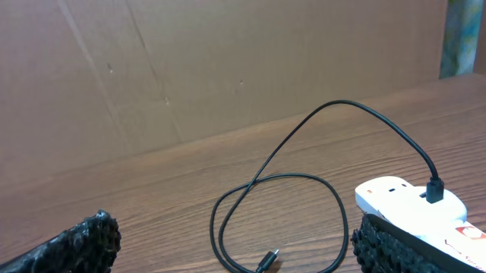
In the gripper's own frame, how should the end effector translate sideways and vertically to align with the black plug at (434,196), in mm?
Aligning the claw with the black plug at (434,196) in the gripper's frame takes 182 millimetres to the right and 76 millimetres down.

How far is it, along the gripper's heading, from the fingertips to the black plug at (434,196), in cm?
The approach depth from the fingertips to the black plug at (434,196) is about 11.5 centimetres.

